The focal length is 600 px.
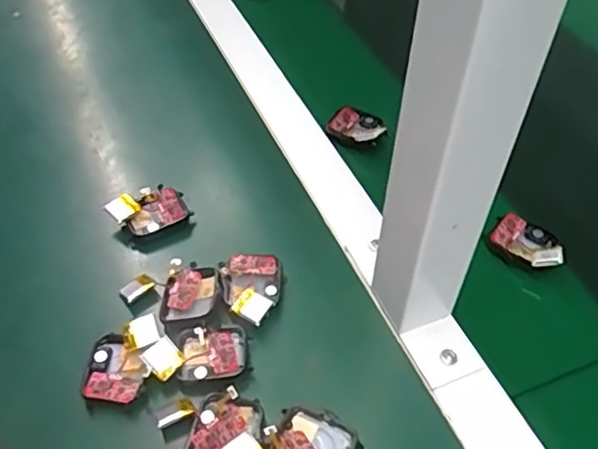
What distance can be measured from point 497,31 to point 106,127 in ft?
1.226

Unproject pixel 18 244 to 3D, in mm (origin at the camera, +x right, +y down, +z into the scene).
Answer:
(-204, 14, 437)

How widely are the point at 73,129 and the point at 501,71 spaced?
0.381 metres

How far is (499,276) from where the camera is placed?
43.0 centimetres

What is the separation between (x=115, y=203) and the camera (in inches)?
17.04

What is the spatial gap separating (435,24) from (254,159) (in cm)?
24.3

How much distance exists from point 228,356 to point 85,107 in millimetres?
283

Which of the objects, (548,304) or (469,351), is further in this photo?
(548,304)

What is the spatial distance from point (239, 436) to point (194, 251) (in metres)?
0.166

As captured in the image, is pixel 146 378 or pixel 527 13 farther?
pixel 146 378

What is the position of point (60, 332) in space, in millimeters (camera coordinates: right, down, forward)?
(-154, 70, 388)

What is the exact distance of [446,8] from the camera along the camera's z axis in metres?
0.254

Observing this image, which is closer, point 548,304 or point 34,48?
point 548,304

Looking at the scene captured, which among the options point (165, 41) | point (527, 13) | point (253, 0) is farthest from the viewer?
point (253, 0)

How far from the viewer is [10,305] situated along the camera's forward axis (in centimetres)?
40.5

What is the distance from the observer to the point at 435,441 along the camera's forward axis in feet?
1.122

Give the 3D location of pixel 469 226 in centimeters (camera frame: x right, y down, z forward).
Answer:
(9.0, 0.1, 31.8)

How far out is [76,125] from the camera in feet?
1.667

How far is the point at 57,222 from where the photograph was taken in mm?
447

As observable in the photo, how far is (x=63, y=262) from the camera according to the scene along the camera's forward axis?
1.401 feet

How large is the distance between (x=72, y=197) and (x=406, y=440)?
0.983ft

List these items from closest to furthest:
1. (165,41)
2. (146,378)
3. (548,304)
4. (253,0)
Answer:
(146,378) → (548,304) → (165,41) → (253,0)

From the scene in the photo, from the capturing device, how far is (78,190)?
0.466 meters
